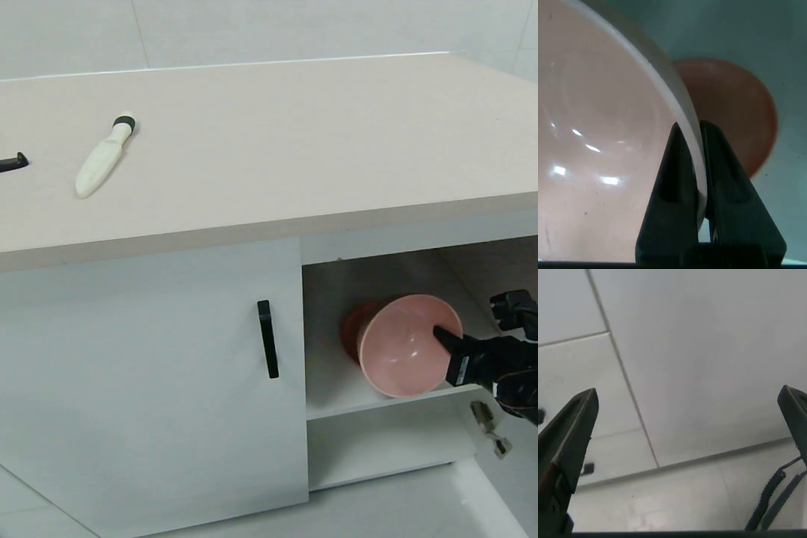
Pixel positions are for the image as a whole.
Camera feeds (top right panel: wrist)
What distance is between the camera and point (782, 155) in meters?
0.24

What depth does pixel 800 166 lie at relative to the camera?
0.23 metres

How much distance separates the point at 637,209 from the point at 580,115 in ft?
0.22

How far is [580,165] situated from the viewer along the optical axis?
0.533 feet

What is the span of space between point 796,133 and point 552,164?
232 millimetres

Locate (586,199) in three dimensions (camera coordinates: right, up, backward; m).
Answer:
(-0.056, -0.042, -0.159)

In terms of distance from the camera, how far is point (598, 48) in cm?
12.0

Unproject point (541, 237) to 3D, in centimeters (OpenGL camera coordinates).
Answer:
(-8.0, -6.3, -15.1)

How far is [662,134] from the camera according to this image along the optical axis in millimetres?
132

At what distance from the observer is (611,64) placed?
12.4cm

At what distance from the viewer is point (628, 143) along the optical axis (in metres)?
0.15

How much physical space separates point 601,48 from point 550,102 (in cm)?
5.5

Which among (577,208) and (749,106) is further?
(749,106)

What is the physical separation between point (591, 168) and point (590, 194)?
1.7cm

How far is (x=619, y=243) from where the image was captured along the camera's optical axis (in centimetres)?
14.1

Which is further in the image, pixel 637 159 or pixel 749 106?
pixel 749 106
